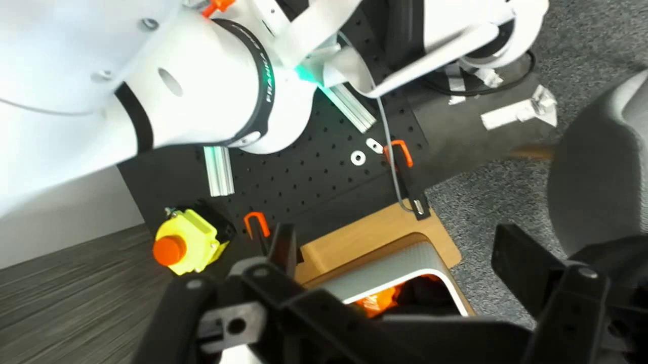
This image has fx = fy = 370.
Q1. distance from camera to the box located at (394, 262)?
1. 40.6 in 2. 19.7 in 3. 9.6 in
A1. 2. 19.7 in

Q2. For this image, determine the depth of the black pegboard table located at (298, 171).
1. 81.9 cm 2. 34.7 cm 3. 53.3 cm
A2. 3. 53.3 cm

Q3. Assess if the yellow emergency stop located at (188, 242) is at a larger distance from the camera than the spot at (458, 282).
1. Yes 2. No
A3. 2. No

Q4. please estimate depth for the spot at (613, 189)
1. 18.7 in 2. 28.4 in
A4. 1. 18.7 in

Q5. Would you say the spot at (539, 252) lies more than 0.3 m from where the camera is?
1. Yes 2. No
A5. 2. No

